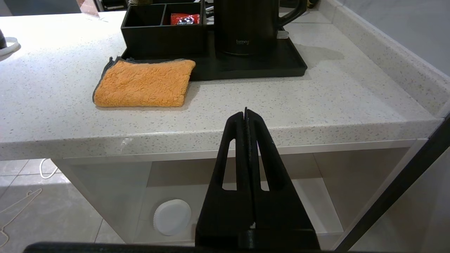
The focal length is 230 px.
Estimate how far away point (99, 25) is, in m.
0.644
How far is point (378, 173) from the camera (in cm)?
44.4
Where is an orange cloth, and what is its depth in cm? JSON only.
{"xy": [138, 84], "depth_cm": 37.2}
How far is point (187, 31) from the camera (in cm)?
45.1
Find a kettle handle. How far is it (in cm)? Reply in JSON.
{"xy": [285, 19], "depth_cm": 46.1}
